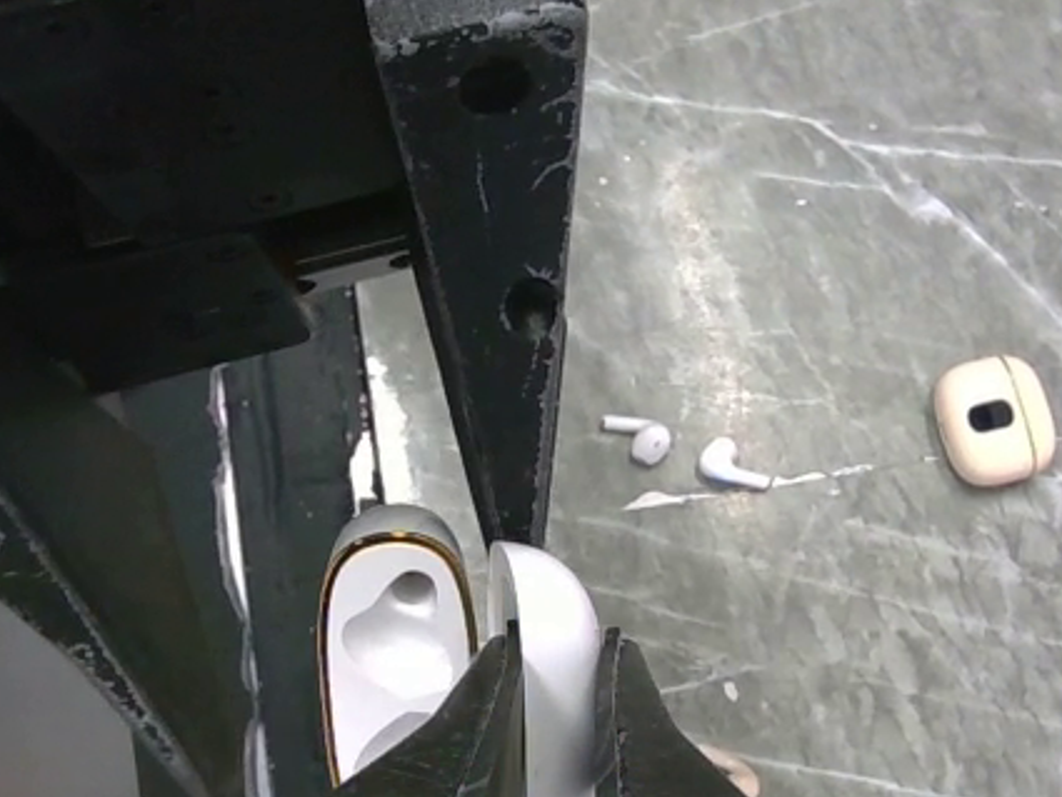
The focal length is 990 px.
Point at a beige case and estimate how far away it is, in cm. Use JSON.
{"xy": [993, 415], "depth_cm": 40.7}
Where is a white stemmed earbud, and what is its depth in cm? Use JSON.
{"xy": [648, 448], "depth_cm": 42.2}
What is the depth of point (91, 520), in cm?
14.9
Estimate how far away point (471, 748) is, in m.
0.10
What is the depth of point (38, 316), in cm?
14.9
